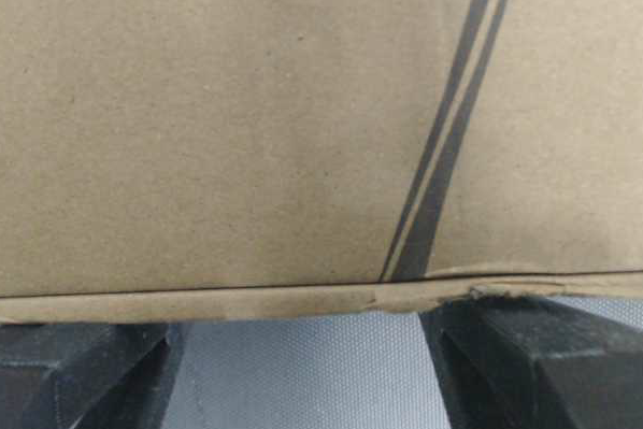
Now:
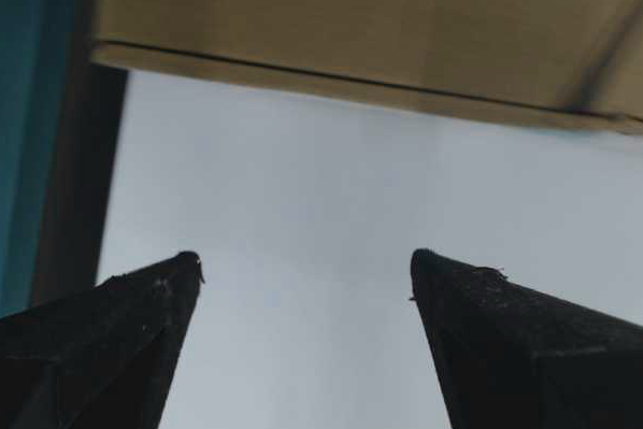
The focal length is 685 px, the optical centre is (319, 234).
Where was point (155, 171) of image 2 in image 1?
out of view
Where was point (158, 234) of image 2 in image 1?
out of view
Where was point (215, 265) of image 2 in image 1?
out of view
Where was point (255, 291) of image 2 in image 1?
out of view
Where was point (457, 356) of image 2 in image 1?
on the gripper
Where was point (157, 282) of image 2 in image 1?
on the gripper
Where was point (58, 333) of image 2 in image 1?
on the gripper
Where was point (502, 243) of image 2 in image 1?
out of view
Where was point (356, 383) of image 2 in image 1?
out of view
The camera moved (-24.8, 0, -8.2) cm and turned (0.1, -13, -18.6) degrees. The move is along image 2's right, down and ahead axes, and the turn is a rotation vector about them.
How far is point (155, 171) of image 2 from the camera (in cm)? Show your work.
In image 1: out of view, so can't triangulate
Depth ≈ 25.1 cm
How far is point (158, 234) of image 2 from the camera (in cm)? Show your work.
In image 1: out of view, so can't triangulate
Depth ≈ 25.6 cm
